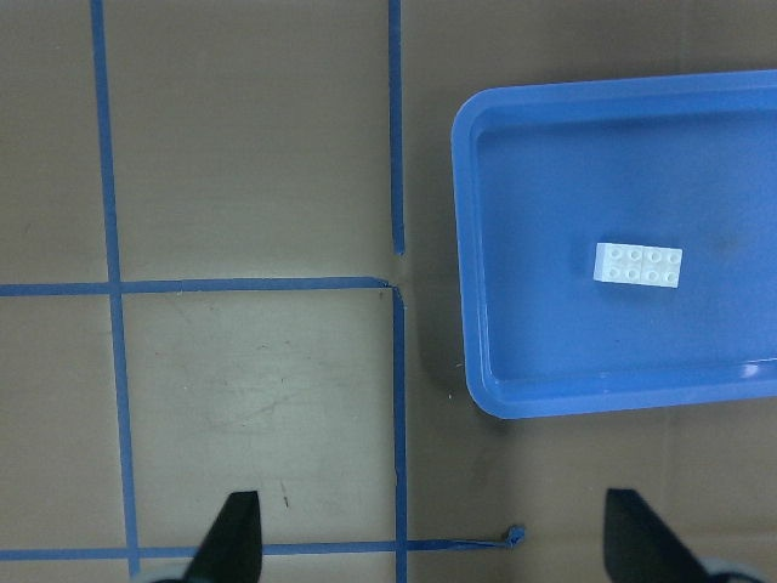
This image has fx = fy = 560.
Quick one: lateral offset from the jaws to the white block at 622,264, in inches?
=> 6.9 in right
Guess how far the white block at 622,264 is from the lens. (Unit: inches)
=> about 18.3 in
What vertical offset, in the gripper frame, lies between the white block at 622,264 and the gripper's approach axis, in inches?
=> 1.9 in up
